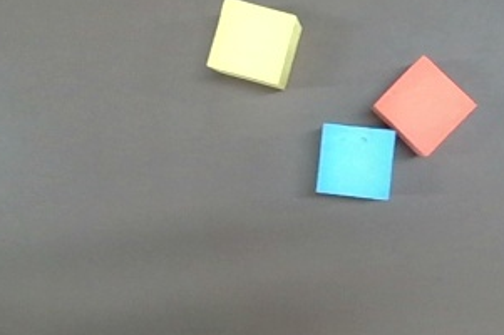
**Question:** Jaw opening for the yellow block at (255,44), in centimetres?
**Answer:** 6.7cm

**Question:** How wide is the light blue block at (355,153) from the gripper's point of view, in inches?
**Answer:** 2.4in

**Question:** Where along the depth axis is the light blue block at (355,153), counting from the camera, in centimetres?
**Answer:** 54.4cm

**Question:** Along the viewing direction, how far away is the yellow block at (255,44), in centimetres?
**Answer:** 54.2cm

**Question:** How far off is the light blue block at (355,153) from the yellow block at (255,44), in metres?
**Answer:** 0.124m

